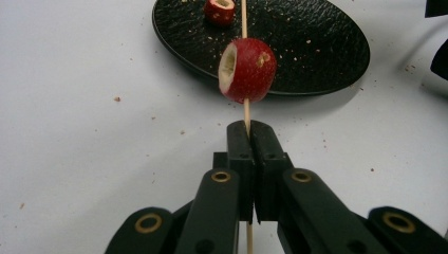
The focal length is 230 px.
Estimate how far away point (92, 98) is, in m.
0.167
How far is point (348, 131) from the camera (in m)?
0.178
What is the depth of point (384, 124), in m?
0.188
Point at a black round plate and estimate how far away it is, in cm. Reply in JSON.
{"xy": [313, 36], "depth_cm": 23.9}
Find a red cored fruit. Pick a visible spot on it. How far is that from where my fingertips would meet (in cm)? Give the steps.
Where the fingertips would meet: at (243, 142), depth: about 11.4 cm
Red cored fruit: at (247, 64), depth: about 8.5 cm
Forward = object depth - fingertip depth = 8.5 - 11.4 = -2.9 cm
Right of the fingertips: about -0.1 cm
Down from the fingertips: about -3.1 cm
Total distance = sqrt(forward^2 + right^2 + down^2) = sqrt((-2.9)^2 + (-0.1)^2 + (-3.1)^2) = 4.2 cm
